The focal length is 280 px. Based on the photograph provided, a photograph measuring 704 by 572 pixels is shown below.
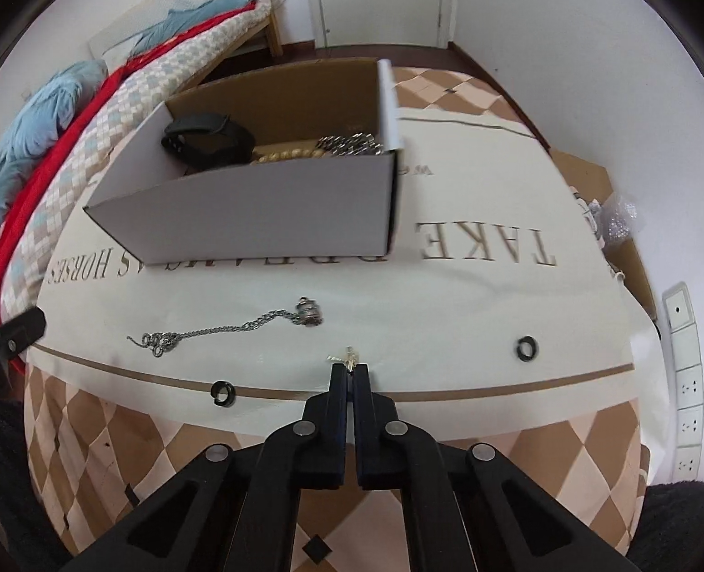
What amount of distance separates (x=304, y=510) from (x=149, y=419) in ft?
0.34

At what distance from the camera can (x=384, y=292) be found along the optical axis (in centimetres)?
14.6

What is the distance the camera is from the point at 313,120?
190 millimetres

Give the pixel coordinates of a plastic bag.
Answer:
(620, 219)

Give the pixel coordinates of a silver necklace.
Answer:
(233, 330)

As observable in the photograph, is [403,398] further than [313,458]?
Yes

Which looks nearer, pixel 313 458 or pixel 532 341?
pixel 313 458

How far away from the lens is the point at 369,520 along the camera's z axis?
0.317ft

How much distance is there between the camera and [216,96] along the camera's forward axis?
6.31 inches

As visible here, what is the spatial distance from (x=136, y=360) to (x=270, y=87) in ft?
0.69

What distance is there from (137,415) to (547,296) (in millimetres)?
260

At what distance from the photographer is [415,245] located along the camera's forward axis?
157 millimetres

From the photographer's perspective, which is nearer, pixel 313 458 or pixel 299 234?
pixel 313 458

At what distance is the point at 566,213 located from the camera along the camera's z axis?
0.17 meters

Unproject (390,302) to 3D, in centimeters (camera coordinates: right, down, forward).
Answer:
(2.0, 0.8, 14.3)

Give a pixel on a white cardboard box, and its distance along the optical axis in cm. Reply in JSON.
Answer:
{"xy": [260, 210], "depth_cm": 12.0}

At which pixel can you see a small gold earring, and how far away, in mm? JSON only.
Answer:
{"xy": [350, 355], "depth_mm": 133}

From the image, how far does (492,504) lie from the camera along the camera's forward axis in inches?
1.73

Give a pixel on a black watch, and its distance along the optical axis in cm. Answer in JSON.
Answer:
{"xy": [206, 137], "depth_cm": 17.1}

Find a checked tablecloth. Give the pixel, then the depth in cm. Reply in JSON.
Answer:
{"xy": [533, 469], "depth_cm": 9.9}

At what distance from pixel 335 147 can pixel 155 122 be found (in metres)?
0.15

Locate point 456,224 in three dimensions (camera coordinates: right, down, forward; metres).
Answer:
(0.065, -0.039, 0.163)

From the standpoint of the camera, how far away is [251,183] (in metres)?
0.10
